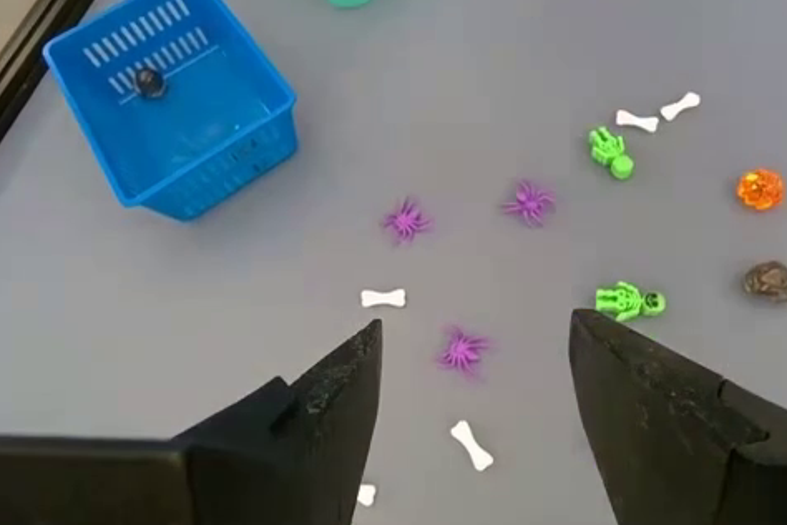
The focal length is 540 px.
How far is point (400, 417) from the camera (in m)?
0.282
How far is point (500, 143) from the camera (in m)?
0.343
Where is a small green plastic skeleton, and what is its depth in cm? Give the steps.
Pixel: (618, 301)
Endpoints: (596, 301), (664, 301)
Apparent span = 664 - 596 = 68 px
Real span ~ 3.5 cm
Distance = focal length * real span / apparent span = 540 * 3.5 / 68 = 27.8 cm
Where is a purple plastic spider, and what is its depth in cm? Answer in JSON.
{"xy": [530, 205], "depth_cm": 32.1}
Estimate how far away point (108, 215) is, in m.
0.355
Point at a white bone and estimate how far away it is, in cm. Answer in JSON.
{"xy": [482, 459], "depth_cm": 26.7}
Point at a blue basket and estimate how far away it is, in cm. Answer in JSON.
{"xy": [186, 143], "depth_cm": 37.0}
